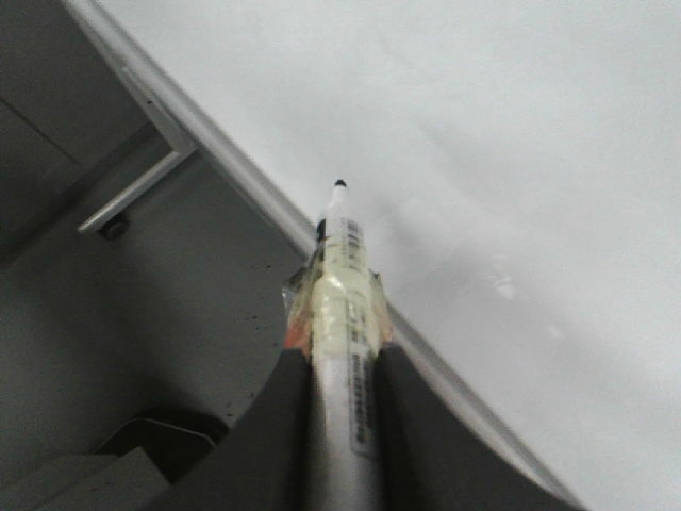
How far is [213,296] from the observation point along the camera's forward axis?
1.18 metres

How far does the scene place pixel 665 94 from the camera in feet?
0.53

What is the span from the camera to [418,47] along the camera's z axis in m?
0.21

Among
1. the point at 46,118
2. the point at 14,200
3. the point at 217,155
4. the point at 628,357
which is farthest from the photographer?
the point at 14,200

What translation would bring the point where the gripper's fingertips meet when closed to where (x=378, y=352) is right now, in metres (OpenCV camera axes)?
(0.006, -0.009, -0.008)

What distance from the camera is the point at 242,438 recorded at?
0.08 meters

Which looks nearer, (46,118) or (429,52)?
(429,52)

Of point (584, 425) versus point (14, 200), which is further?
point (14, 200)

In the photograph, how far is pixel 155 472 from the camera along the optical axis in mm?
847

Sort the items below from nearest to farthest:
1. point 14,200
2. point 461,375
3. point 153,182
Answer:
point 461,375 → point 14,200 → point 153,182

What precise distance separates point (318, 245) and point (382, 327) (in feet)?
0.11

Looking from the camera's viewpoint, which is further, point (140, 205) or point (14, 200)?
point (140, 205)

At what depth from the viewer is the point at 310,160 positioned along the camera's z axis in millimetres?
277

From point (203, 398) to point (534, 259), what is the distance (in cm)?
101.6

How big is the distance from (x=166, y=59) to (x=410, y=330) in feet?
0.73

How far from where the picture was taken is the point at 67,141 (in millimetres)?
1109

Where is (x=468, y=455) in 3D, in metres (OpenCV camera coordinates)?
(0.017, 0.030, 0.074)

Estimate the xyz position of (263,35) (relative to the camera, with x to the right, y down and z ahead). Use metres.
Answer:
(-0.041, -0.104, 0.262)

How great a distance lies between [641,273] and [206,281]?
1091 millimetres

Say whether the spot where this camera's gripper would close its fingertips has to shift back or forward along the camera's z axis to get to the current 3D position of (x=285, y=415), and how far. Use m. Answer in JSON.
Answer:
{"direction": "back", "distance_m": 0.033}

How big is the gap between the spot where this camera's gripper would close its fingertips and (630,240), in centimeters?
11.9

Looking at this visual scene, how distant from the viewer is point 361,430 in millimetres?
92

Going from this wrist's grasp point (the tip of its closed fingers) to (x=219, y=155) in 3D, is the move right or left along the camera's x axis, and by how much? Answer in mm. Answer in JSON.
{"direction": "left", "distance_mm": 80}

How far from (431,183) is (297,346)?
0.13 meters

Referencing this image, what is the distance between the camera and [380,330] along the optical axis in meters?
0.12

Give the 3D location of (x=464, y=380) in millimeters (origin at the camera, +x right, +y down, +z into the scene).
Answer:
(61, 70, 268)

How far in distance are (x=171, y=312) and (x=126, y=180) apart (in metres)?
0.34
